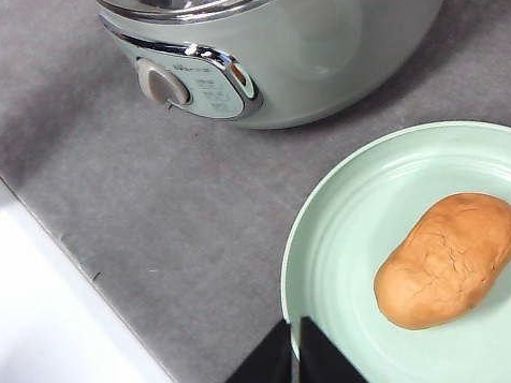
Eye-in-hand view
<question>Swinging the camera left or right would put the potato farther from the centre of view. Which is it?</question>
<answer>left</answer>
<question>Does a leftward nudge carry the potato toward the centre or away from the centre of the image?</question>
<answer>toward the centre</answer>
